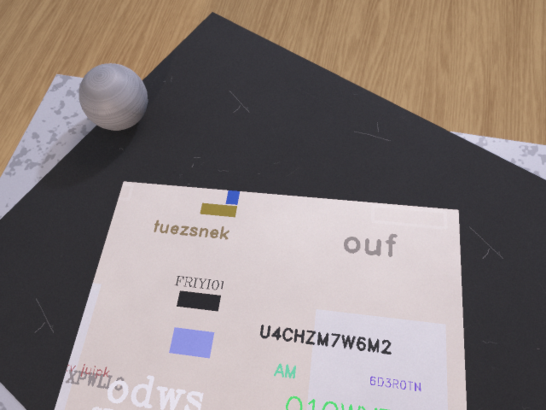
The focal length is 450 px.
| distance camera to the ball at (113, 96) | 0.27 m |
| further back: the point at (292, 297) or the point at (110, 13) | the point at (110, 13) |
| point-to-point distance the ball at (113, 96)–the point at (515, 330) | 0.26 m |
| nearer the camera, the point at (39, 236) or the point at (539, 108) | the point at (39, 236) |
